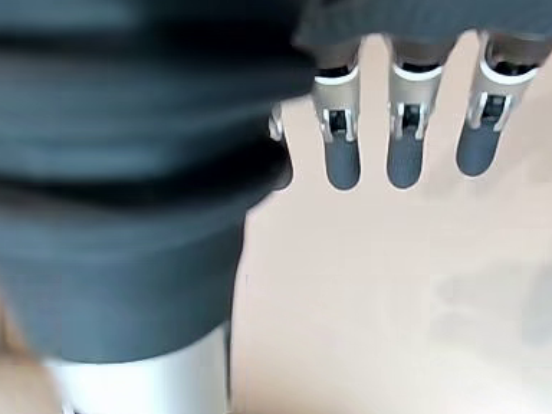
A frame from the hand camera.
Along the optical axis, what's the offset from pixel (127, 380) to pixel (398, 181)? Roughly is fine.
15 centimetres
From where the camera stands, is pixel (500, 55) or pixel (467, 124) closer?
Pixel (500, 55)
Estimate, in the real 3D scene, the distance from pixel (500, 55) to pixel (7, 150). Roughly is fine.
12 centimetres
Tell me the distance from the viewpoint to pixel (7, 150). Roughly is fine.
5 centimetres
